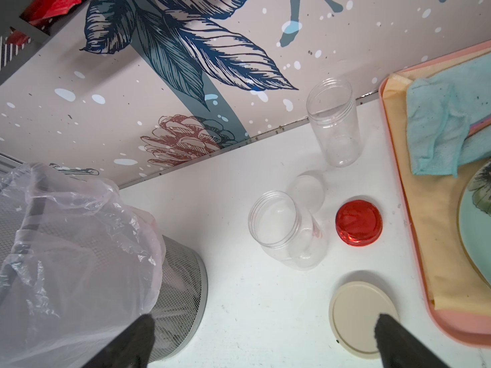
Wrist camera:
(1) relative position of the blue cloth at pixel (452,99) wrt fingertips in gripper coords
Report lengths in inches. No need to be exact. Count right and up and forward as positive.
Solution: +10, +2, +11
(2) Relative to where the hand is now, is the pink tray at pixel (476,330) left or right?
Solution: right
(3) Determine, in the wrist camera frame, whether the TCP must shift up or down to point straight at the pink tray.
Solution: down
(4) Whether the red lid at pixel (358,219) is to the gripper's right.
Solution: Yes.
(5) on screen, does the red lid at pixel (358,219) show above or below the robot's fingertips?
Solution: Above.
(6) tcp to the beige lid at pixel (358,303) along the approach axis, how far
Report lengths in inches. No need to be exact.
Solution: 5
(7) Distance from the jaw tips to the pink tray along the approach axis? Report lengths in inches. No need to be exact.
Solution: 4
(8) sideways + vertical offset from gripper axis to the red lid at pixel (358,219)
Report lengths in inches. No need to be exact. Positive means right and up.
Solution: +5, -3
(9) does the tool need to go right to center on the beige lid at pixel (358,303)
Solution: Yes.
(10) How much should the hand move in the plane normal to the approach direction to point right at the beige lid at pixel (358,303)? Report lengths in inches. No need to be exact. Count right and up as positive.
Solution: +5, -6
